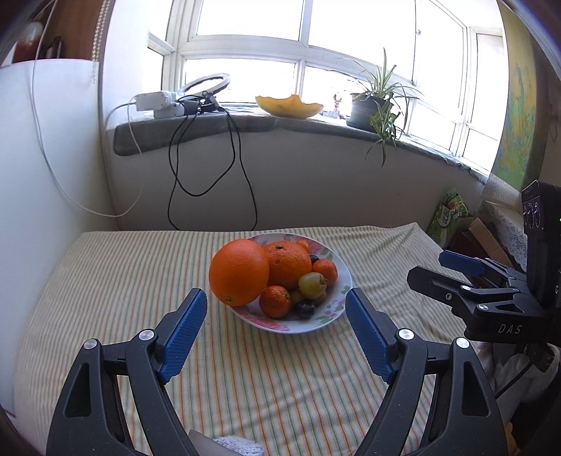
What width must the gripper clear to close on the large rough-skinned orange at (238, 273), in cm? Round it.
6
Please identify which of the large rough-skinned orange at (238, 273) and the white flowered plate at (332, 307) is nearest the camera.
large rough-skinned orange
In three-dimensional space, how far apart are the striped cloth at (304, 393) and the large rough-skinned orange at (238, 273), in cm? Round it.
14
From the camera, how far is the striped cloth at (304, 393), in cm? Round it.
18
